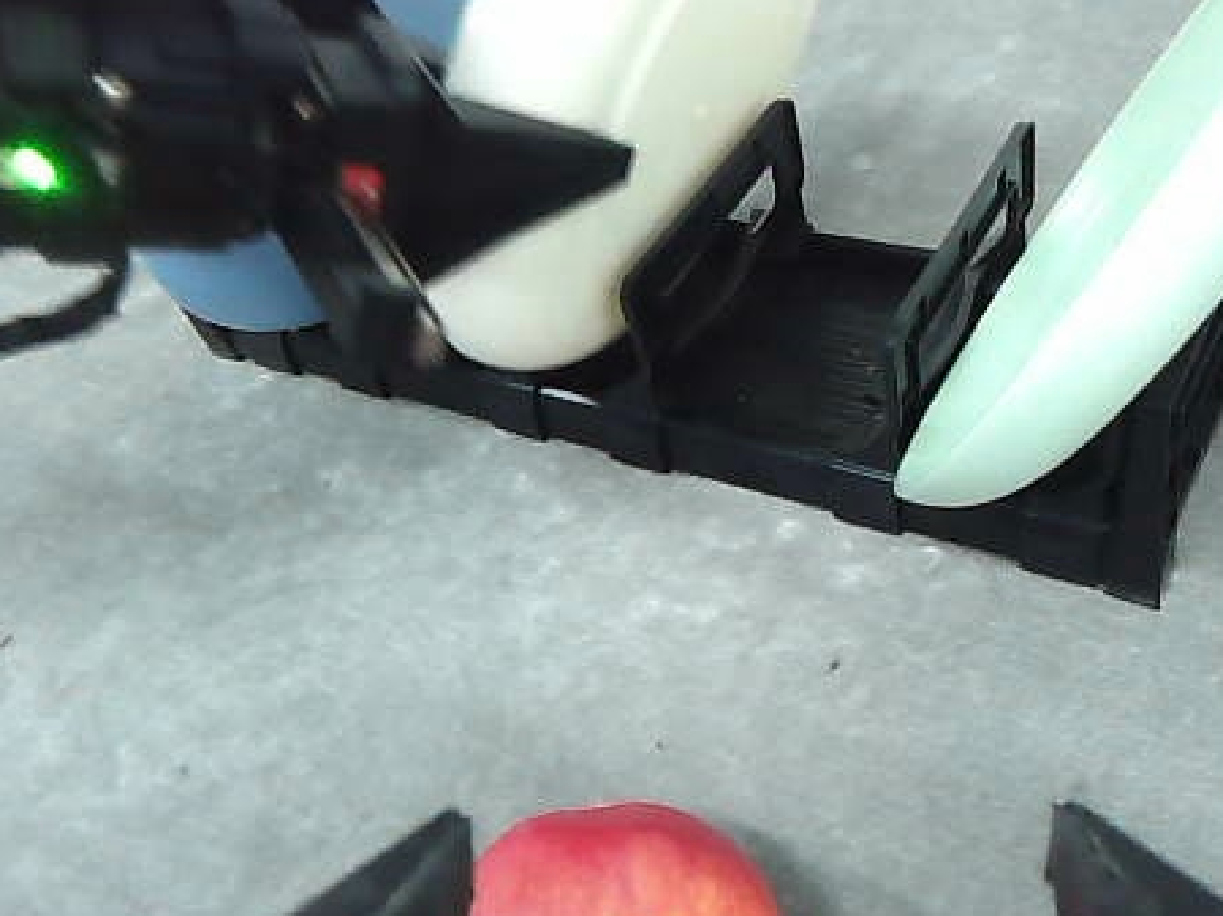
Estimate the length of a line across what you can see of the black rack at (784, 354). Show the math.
Real span ≈ 12.9 cm
Edges: (693, 471), (791, 106)
Apparent span = √((791 - 693)² + (471 - 106)²) = 378 px
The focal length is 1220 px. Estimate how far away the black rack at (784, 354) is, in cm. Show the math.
Distance from the camera = focal length × real span / apparent span = 1220 × 12.9 / 378 = 41.6 cm
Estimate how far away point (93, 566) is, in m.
0.45
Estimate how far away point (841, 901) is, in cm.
31.1
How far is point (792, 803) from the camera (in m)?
0.33
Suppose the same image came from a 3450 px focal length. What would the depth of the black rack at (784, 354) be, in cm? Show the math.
Distance from the camera = focal length × real span / apparent span = 3450 × 12.9 / 378 = 117.7 cm
